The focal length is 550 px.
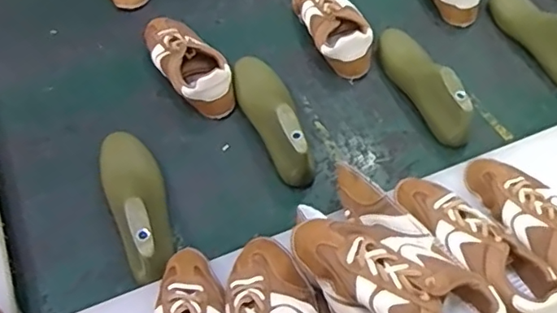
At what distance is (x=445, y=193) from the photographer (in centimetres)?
69.0

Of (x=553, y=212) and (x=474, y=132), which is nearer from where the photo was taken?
(x=553, y=212)

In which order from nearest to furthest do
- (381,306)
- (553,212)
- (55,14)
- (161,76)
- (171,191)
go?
1. (381,306)
2. (553,212)
3. (171,191)
4. (161,76)
5. (55,14)

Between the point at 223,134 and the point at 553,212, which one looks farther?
the point at 223,134

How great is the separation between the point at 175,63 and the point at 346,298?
476 millimetres

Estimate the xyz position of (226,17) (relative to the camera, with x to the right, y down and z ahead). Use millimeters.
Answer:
(-96, -257, 1007)

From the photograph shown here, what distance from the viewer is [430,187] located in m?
0.704

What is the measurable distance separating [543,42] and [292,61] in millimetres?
433

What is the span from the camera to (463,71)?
3.159 feet

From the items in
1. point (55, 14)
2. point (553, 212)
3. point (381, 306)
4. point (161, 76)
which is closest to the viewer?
point (381, 306)

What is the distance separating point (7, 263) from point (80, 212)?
0.379 feet

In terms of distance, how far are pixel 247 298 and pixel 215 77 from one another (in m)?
0.358

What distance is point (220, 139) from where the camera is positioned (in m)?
0.852

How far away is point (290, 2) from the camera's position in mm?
1018

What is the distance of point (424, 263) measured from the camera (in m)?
0.560

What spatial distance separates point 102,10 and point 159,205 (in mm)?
454

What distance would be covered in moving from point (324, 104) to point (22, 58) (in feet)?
1.698

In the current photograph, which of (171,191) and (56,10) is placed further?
(56,10)

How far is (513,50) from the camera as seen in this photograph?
38.82 inches

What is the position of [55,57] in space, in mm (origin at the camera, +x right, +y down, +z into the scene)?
(-382, -170, 934)

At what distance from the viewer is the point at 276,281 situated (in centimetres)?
62.4

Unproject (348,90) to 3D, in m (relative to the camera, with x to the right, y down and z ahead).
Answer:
(0.117, -0.110, 0.915)

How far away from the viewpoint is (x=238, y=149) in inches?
33.25
